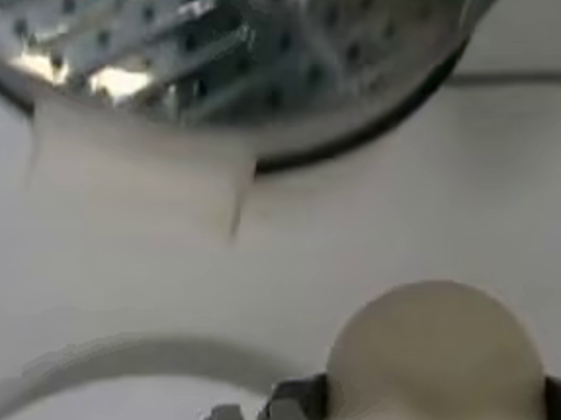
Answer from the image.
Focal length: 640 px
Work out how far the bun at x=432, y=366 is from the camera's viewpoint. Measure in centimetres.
20.3

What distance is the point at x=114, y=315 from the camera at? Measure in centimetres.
45.0

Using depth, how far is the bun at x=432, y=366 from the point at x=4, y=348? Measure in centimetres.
32.9

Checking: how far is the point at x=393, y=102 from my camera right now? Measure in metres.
0.289

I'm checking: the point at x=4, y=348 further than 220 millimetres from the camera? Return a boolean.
True

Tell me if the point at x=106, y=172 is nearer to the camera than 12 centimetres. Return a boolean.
False

